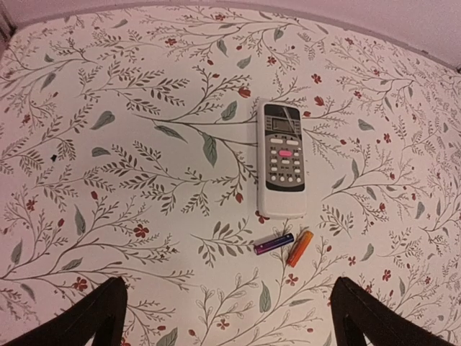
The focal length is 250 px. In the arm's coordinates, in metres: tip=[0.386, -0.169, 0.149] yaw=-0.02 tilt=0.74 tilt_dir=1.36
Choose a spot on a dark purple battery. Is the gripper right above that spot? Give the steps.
Dark purple battery: pixel (285, 239)
Where the gripper would land: (204, 264)
Offset right in the picture ≈ 0.084 m
Offset up in the picture ≈ 0.024 m
Picture right, in the arm's axes = (cos(yaw), sin(yaw)) = (cos(-0.02), sin(-0.02)) = (1.000, -0.020)
Picture up, in the arm's axes = (-sin(yaw), cos(yaw)) = (0.020, 1.000)
Move = offset right · picture right + offset up · picture up = 0.084 · (1.000, -0.020) + 0.024 · (0.020, 1.000) = (0.084, 0.022) m
Target = tip + move = (0.386, -0.169) + (0.084, 0.022) = (0.470, -0.147) m
Length of the move = √(0.084² + 0.022²) = 0.087 m
Lined up (within 0.02 m)? 0.087 ≥ 0.02, so no
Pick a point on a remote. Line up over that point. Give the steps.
Remote: pixel (281, 158)
Where the gripper would land: (204, 264)
Offset right in the picture ≈ 0.079 m
Offset up in the picture ≈ 0.110 m
Picture right, in the arm's axes = (cos(yaw), sin(yaw)) = (cos(-0.02), sin(-0.02)) = (1.000, -0.020)
Picture up, in the arm's axes = (-sin(yaw), cos(yaw)) = (0.020, 1.000)
Move = offset right · picture right + offset up · picture up = 0.079 · (1.000, -0.020) + 0.110 · (0.020, 1.000) = (0.081, 0.108) m
Target = tip + move = (0.386, -0.169) + (0.081, 0.108) = (0.467, -0.061) m
Length of the move = √(0.081² + 0.108²) = 0.135 m
Lined up already (within 0.02 m)? 0.135 ≥ 0.02, so no
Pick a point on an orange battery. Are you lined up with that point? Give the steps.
Orange battery: pixel (298, 250)
Where the gripper would land: (204, 264)
Offset right in the picture ≈ 0.099 m
Offset up in the picture ≈ 0.011 m
Picture right, in the arm's axes = (cos(yaw), sin(yaw)) = (cos(-0.02), sin(-0.02)) = (1.000, -0.020)
Picture up, in the arm's axes = (-sin(yaw), cos(yaw)) = (0.020, 1.000)
Move = offset right · picture right + offset up · picture up = 0.099 · (1.000, -0.020) + 0.011 · (0.020, 1.000) = (0.099, 0.009) m
Target = tip + move = (0.386, -0.169) + (0.099, 0.009) = (0.485, -0.160) m
Length of the move = √(0.099² + 0.009²) = 0.099 m
Lined up (within 0.02 m)? 0.099 ≥ 0.02, so no
